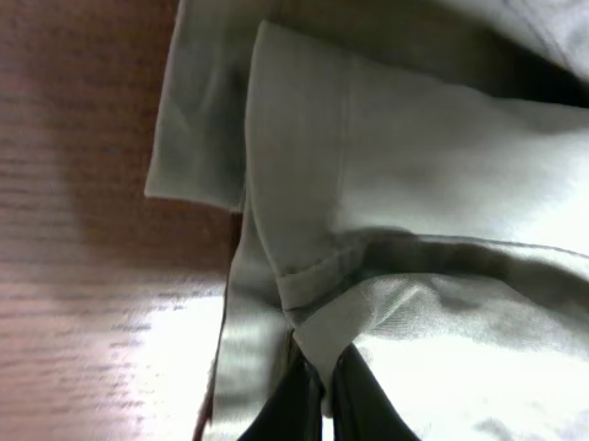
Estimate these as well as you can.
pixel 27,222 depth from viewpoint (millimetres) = 88
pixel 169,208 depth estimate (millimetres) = 92
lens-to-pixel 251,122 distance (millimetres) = 83
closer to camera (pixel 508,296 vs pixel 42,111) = pixel 42,111
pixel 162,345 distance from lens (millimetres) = 105
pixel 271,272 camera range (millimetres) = 96
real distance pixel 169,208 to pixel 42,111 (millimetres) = 30
